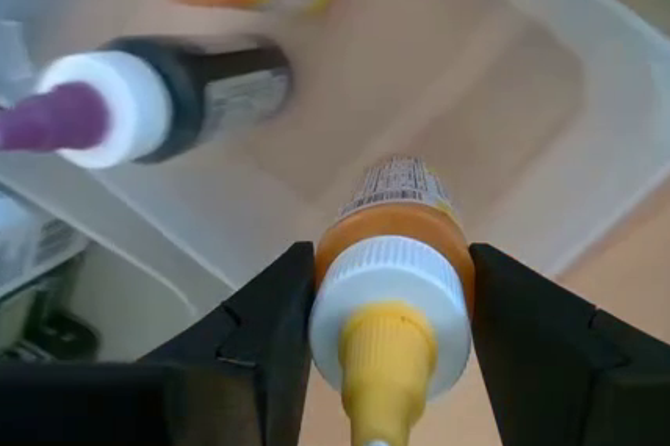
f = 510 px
**If the bin near (669, 79) were pushed to the left in the image, would it end up nearer the photo's centre?**
yes

**If the gripper were directly over the purple-tipped dark bottle near (151, 102) but should be over the small orange bottle near (393, 229), which way should it shift to correct the error, right or left?**
right

**For someone opposite the camera, to bring the small orange bottle near (393, 229) closer to the purple-tipped dark bottle near (151, 102), should I say move it to your left or right?**
right

